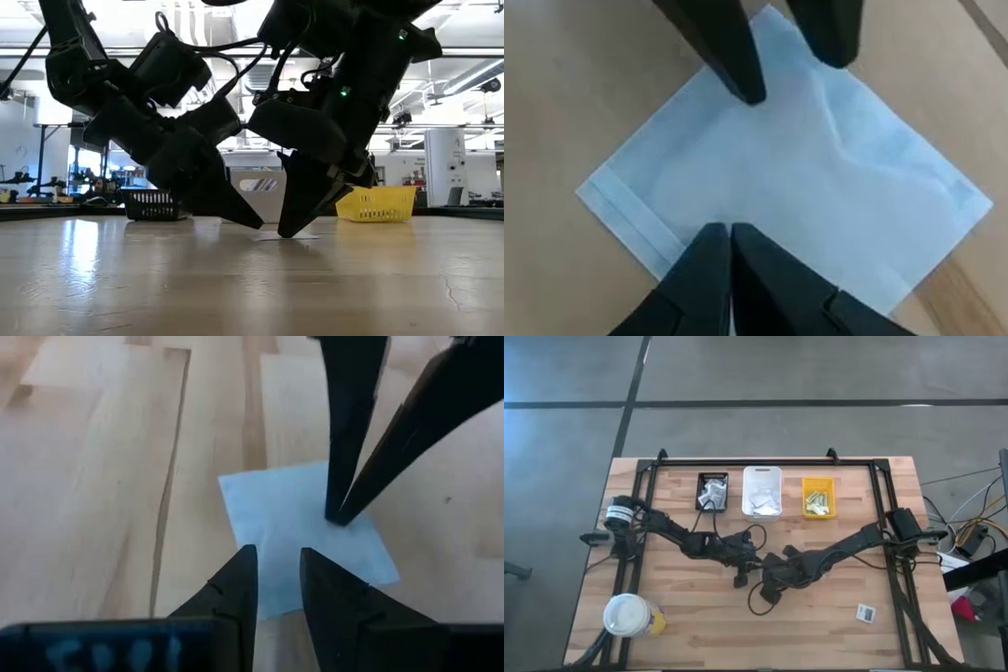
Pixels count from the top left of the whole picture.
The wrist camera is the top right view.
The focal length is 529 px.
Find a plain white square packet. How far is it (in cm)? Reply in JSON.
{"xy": [798, 183], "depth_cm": 10.5}
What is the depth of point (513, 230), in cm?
10.7
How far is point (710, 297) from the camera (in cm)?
7.3
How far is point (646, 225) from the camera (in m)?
0.106
